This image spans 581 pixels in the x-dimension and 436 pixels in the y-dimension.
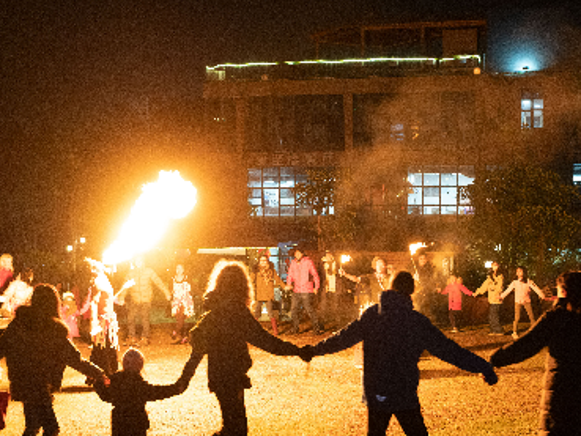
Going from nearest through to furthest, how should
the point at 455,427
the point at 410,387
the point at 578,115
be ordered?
the point at 410,387, the point at 455,427, the point at 578,115

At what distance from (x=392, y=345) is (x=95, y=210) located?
4395cm

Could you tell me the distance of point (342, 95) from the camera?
33.7 meters

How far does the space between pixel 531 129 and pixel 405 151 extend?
5482mm

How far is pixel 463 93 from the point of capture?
32.4m

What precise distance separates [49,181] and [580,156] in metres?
36.0

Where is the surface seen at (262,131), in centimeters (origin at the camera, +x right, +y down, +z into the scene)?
(-127, -394, 3400)

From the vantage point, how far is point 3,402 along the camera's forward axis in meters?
6.58

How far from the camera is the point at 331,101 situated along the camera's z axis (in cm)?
3385

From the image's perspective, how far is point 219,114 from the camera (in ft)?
117

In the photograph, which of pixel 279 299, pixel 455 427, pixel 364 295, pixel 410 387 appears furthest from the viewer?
pixel 279 299

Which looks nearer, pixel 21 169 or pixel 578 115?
pixel 578 115

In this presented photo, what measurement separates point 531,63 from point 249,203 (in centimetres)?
1392

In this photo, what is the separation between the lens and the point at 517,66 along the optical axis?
106 ft

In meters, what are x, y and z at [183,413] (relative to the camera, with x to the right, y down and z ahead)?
(-1.29, 2.36, 8.88)

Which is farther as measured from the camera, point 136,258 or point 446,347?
point 136,258

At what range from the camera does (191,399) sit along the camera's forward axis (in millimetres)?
9747

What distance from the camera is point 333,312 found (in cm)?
1999

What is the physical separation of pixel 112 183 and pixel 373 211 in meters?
22.3

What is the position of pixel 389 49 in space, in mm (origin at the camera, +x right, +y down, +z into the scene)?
(4841, -8184, 35886)

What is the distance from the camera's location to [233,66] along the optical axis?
3440 centimetres

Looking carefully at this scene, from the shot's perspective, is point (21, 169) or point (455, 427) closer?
point (455, 427)

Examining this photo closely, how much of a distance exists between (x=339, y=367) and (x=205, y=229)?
21668 mm
